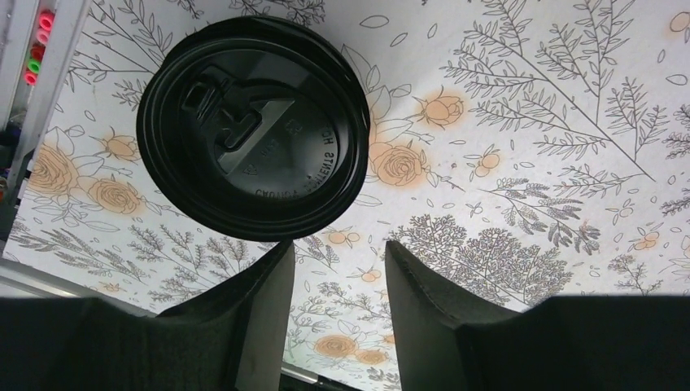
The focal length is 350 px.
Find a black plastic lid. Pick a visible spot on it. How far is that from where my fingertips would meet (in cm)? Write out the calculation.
Where the fingertips would meet: at (341, 243), depth ≈ 14.9 cm
Black plastic lid: at (252, 118), depth ≈ 13.1 cm
Ahead = object depth - fingertip depth = 13.1 - 14.9 = -1.8 cm
Right of the fingertips ≈ -3.3 cm
Down from the fingertips ≈ -4.9 cm
Distance = √(ahead² + right² + down²) = √((-1.8)² + (-3.3)² + (-4.9)²) = 6.2 cm
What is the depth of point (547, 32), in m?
0.155
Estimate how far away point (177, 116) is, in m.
0.129
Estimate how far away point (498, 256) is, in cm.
24.9
